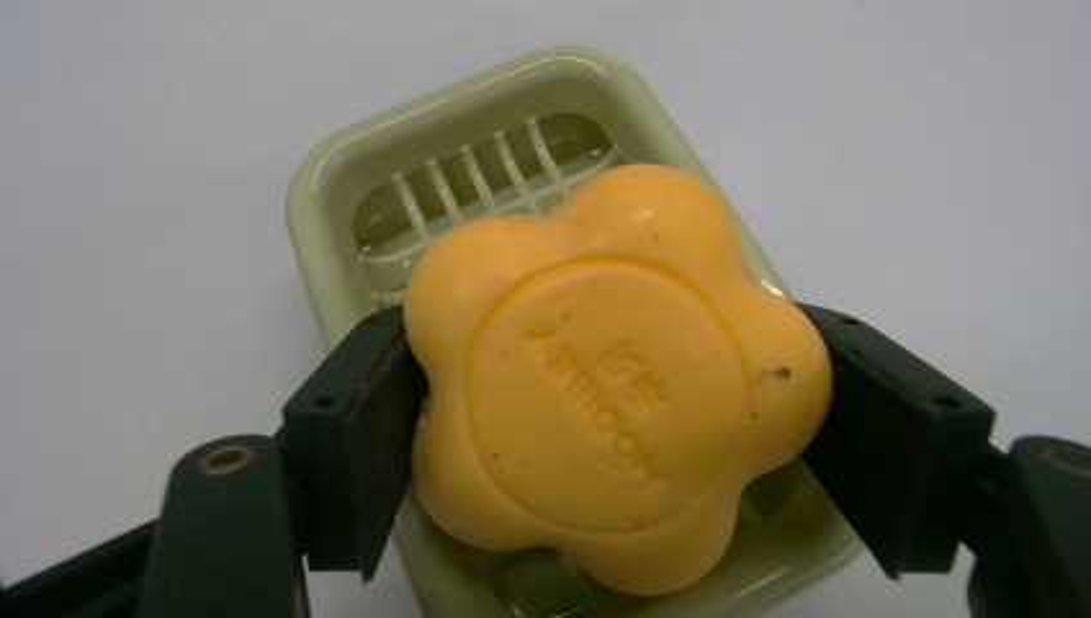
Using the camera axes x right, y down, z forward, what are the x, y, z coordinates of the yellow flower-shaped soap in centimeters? 1.0, 0.7, 6.9
